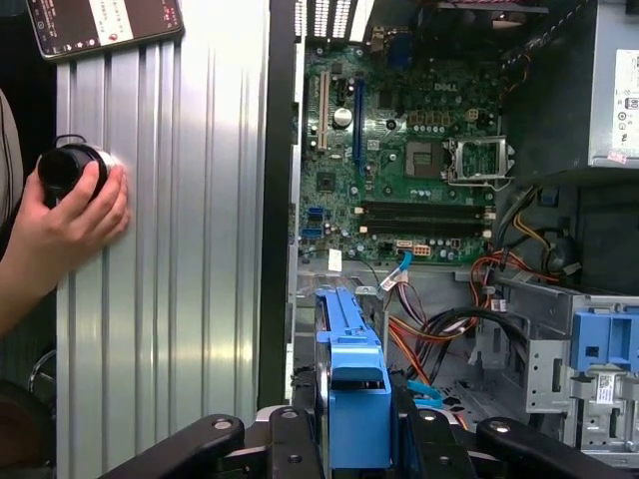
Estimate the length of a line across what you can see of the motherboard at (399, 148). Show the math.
Actual size ≈ 23.0 cm
Edges: (393, 258), (405, 55)
Apparent size = √((405 - 393)² + (258 - 55)²) = 203 px
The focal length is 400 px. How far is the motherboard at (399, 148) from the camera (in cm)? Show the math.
Depth = focal length · actual size / apparent size = 400 · 23.0 / 203 = 45.3 cm
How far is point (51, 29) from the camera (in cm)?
44.0
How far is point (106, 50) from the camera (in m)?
0.448
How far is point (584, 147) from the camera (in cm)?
32.1
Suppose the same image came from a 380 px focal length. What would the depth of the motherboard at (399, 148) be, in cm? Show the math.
Depth = focal length · actual size / apparent size = 380 · 23.0 / 203 = 43.1 cm
